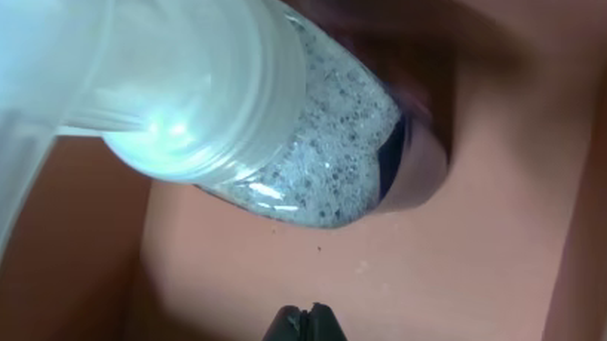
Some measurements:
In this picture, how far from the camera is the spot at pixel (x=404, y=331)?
194 mm
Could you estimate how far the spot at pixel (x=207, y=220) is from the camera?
232 mm
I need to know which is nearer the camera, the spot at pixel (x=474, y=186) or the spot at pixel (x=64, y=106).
the spot at pixel (x=64, y=106)
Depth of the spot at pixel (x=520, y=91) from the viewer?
181 mm
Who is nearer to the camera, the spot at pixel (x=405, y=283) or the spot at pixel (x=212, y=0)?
the spot at pixel (x=212, y=0)
